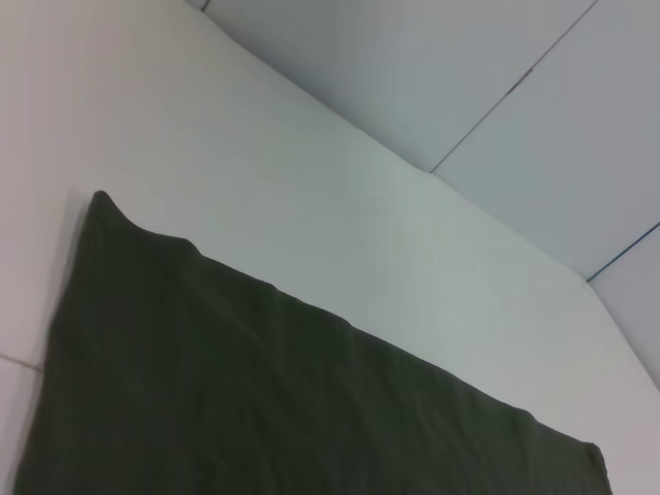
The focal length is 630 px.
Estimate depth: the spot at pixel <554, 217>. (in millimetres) Approx. 984mm.
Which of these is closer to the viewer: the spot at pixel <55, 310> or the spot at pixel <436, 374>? The spot at pixel <55, 310>.
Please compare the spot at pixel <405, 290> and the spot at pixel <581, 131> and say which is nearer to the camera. The spot at pixel <405, 290>.
